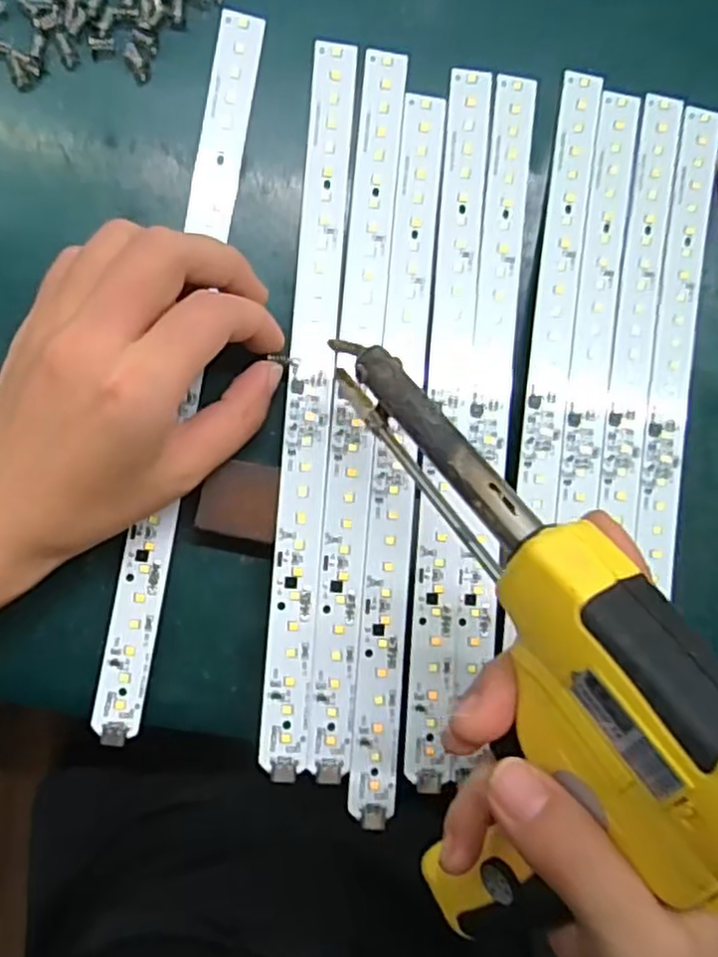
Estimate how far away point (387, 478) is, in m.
0.281
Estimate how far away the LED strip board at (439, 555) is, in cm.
28.8
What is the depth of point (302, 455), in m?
0.277
